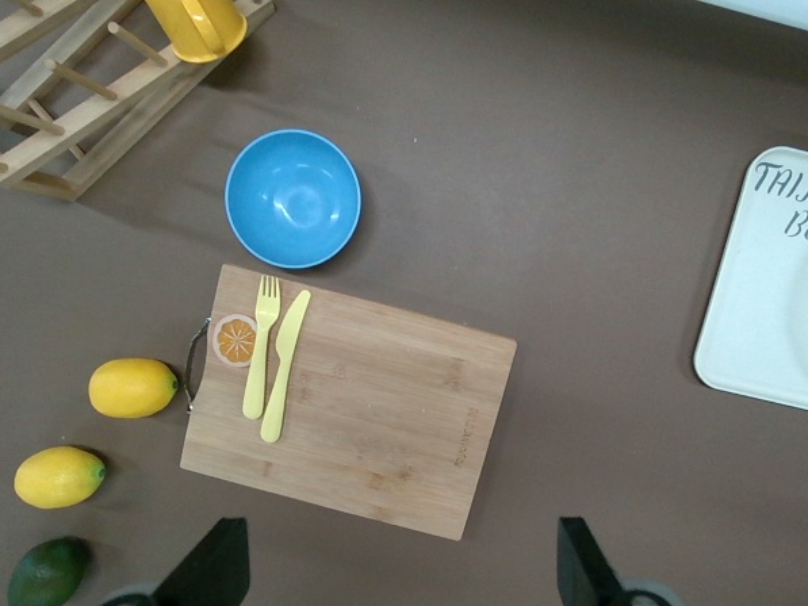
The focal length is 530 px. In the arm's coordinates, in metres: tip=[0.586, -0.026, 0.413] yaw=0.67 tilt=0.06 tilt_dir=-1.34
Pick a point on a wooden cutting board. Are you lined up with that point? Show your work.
Wooden cutting board: at (395, 388)
Where the gripper would land: (438, 333)
Error right in the image ~ -0.048 m
Error up in the image ~ -0.060 m
Image right, in the arm's axes = (cos(yaw), sin(yaw)) = (cos(0.67), sin(0.67)) = (0.784, 0.621)
Image up, in the arm's axes = (-sin(yaw), cos(yaw)) = (-0.621, 0.784)
Move = error right * image right + error up * image up = -0.048 * (0.784, 0.621) + (-0.060) * (-0.621, 0.784) = (0.000, -0.077) m
Target = tip + move = (0.586, -0.026) + (0.000, -0.077) = (0.586, -0.103) m
Length of the move = sqrt(0.000**2 + (-0.077)**2) = 0.077 m
Lined up (within 0.02 m)? 0.077 >= 0.02, so no
